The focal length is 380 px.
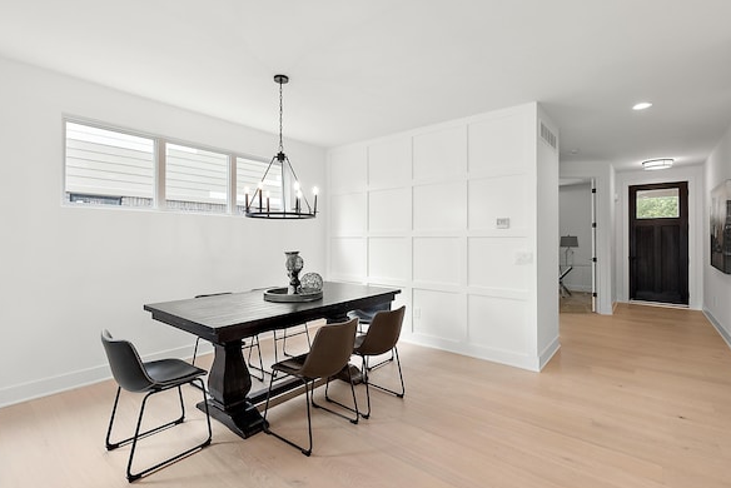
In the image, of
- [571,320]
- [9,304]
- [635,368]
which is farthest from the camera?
[571,320]

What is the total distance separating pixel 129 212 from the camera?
3.63 m

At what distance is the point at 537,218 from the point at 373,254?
7.08ft

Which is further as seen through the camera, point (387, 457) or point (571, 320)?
point (571, 320)

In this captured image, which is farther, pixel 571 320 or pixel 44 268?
pixel 571 320

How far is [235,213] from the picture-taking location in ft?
15.1

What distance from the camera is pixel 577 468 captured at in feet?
7.19

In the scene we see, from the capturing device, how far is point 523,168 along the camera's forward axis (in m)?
3.83

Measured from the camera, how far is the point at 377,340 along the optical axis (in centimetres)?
290

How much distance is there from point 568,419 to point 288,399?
2092 mm

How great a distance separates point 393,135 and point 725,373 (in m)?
4.29

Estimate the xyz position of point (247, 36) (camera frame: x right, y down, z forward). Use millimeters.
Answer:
(-805, -1410, 2552)

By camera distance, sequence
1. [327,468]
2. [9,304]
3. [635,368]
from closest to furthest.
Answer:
[327,468] → [9,304] → [635,368]

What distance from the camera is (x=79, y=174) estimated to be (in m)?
3.38

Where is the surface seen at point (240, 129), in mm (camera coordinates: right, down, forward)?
(-1526, -1404, 4596)

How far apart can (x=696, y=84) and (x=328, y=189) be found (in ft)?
14.0

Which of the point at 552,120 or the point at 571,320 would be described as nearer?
the point at 552,120

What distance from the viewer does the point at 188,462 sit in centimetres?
225

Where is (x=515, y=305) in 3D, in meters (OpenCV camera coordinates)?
(1.55, 0.64, 3.92)

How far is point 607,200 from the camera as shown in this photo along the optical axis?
6447 mm

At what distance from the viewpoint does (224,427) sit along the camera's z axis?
2641 millimetres

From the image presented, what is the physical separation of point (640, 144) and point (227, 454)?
6.23 meters

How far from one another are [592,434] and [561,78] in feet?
9.06
